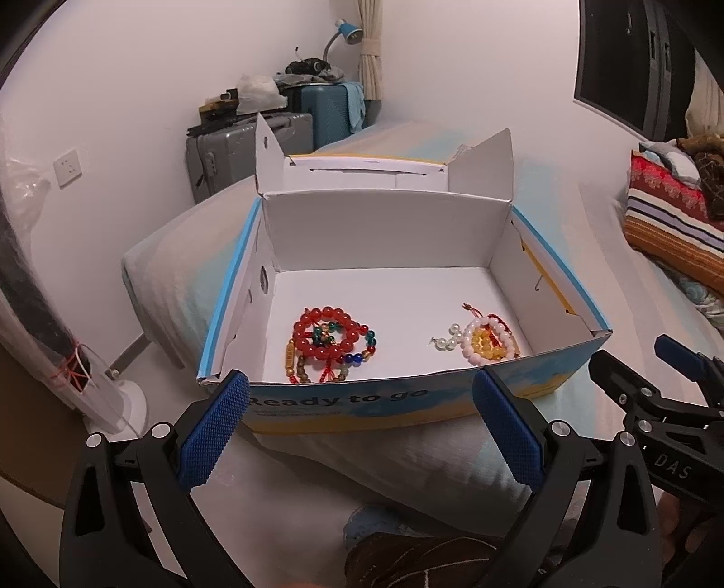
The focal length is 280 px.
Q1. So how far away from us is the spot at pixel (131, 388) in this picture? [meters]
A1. Around 0.711 meters.

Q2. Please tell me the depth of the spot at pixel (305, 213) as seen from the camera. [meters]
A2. Estimated at 0.323 meters.

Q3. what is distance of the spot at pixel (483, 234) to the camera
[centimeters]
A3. Around 37.0 centimeters.

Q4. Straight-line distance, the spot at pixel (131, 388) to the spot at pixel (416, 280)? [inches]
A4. ~40.4 inches

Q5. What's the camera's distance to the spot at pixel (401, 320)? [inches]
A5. 13.1 inches.

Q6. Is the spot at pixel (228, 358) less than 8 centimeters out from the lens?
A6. Nope.

